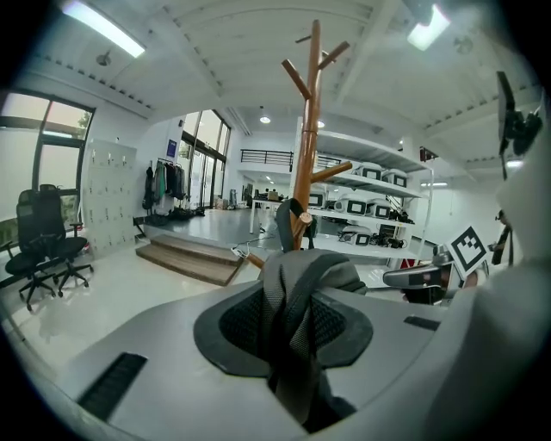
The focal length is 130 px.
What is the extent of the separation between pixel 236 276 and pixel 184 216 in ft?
8.829

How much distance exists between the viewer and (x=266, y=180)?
773.1 centimetres

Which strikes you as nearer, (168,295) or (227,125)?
(168,295)

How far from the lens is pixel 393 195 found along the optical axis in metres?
1.540

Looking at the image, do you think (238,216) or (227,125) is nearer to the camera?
(238,216)

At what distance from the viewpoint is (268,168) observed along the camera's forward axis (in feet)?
22.605

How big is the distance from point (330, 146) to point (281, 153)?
5.964 meters

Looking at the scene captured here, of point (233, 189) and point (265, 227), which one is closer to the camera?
point (265, 227)

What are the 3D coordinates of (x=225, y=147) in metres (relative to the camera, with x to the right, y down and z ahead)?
(-2.667, -3.625, 5.871)

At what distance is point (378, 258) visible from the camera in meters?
1.932

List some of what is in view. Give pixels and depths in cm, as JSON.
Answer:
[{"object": "rack", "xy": [309, 139], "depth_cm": 21.2}]

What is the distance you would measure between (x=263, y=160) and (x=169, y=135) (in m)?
5.029

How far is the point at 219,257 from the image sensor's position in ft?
5.629

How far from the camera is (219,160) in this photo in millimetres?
5552

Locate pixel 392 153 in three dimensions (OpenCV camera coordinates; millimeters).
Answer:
(1317, -751, 1112)

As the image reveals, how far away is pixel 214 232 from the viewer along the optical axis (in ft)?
7.866

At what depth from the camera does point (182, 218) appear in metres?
3.120

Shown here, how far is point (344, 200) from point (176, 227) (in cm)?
308.4
